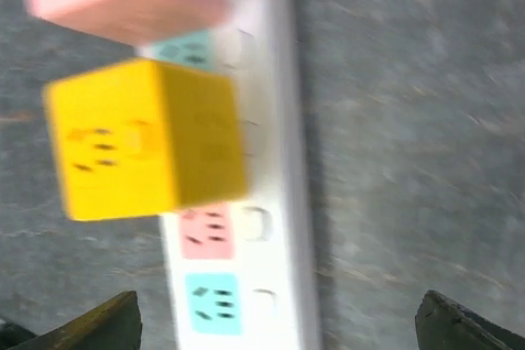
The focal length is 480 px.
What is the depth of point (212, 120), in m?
0.21
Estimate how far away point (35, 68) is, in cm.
32.1
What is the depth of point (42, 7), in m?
0.19
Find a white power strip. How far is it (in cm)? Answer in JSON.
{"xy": [239, 242], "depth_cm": 24.3}
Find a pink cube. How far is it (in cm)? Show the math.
Position in the image: (135, 13)
Edge pixels: (30, 13), (226, 13)
Size in pixels = 226 - 30 = 196 px
Actual size ~ 8.3 cm
Distance from the camera = focal length * actual size / size in pixels = 480 * 8.3 / 196 = 20.3 cm
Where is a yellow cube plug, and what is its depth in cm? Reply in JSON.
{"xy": [141, 116], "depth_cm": 18.1}
